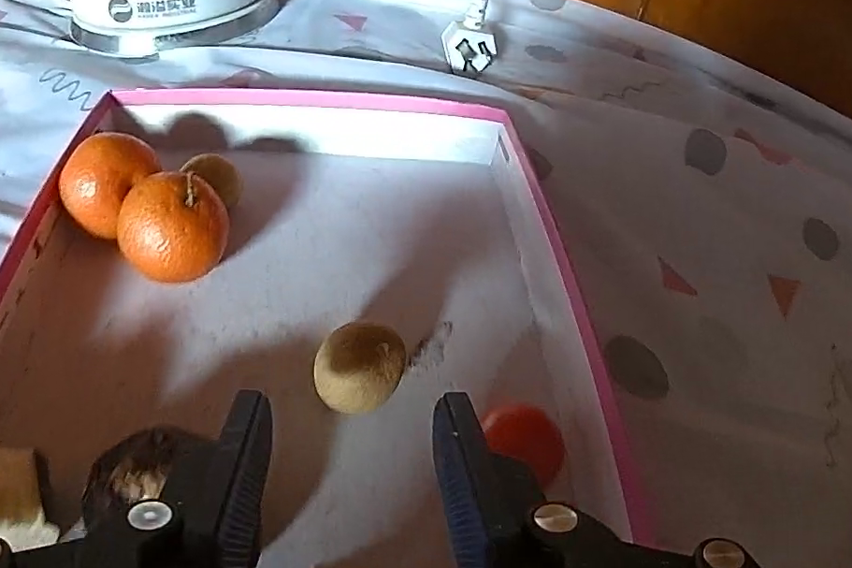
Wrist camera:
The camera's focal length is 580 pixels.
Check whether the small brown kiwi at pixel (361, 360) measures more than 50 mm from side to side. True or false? false
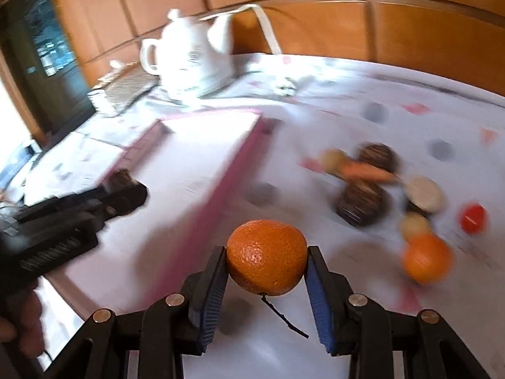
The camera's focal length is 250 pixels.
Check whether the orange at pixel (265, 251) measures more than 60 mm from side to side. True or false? false
